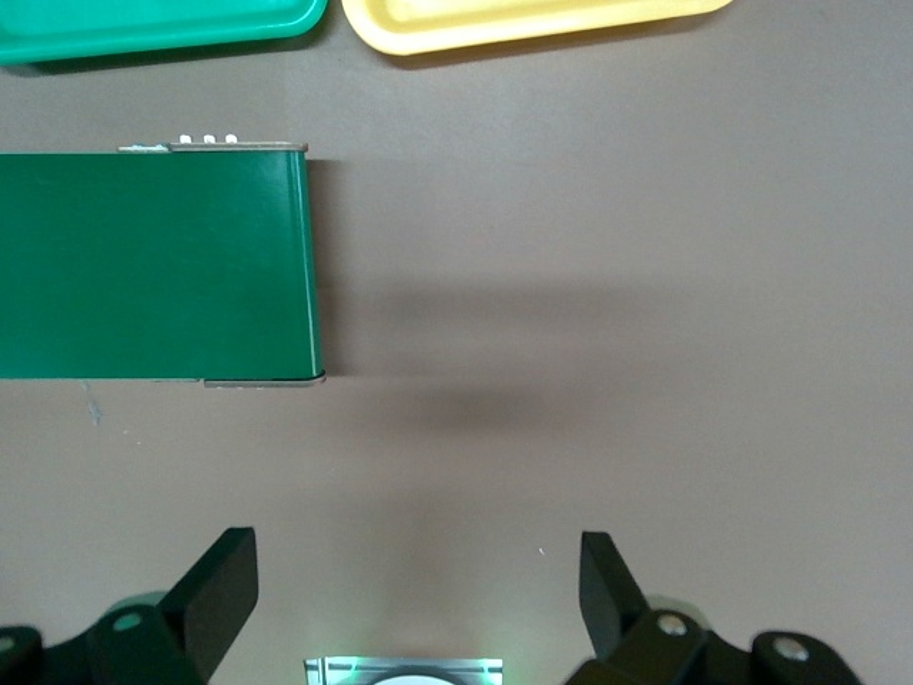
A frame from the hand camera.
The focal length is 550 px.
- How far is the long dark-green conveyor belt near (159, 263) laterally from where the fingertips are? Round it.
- left 18 centimetres
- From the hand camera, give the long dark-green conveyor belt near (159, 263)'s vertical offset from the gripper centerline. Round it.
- up 9 centimetres
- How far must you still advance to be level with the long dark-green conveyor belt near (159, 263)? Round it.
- 21 centimetres
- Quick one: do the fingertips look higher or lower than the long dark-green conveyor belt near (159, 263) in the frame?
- lower
